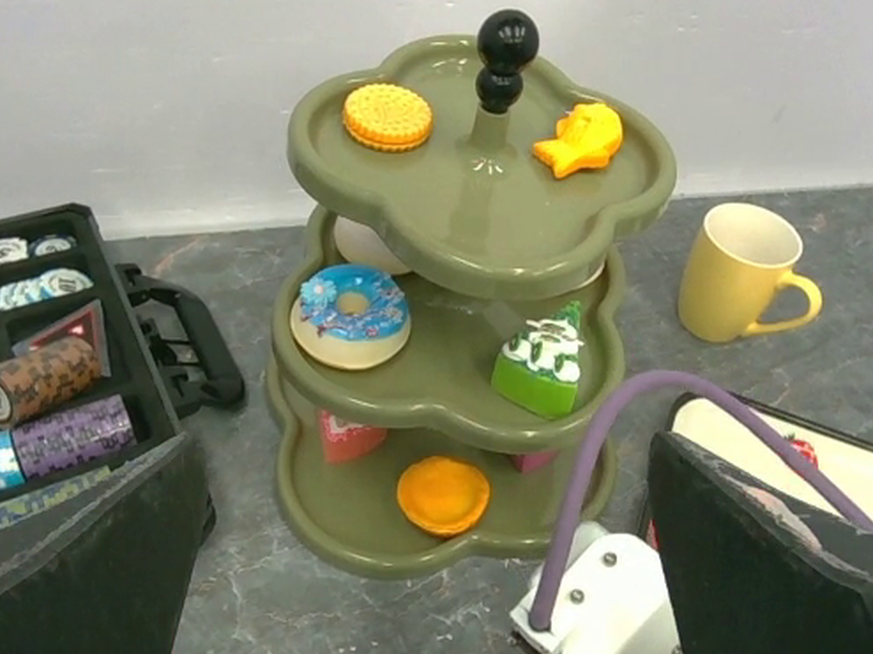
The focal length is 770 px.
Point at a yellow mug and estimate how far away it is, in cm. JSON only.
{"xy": [748, 246], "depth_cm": 64.7}
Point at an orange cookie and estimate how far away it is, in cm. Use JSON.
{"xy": [387, 114], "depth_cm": 40.3}
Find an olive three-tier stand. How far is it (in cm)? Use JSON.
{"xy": [502, 234], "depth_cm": 36.4}
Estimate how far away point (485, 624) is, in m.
0.49
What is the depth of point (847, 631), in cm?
7.8
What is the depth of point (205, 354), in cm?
59.0
